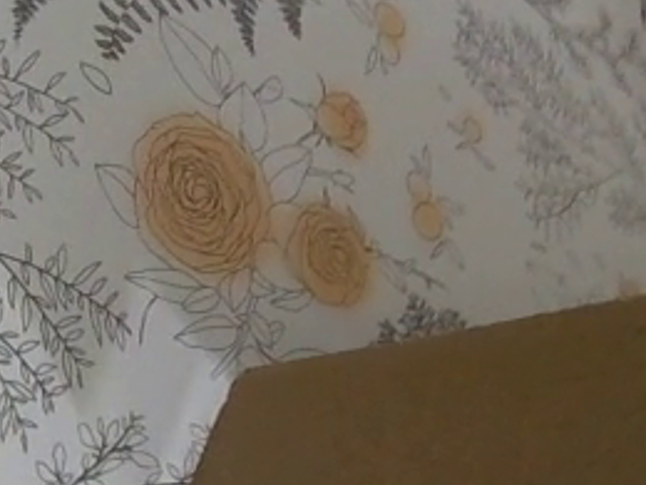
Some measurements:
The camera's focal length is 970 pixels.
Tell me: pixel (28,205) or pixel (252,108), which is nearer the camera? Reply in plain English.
Should be pixel (28,205).
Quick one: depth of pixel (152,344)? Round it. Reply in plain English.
About 20 cm.
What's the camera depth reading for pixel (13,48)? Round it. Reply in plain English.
I'd estimate 20 cm.
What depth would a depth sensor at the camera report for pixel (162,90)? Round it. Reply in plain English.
It's about 22 cm away.
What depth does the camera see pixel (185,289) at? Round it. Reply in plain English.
Estimated at 21 cm.
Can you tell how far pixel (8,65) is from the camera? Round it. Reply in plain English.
About 20 cm from the camera.
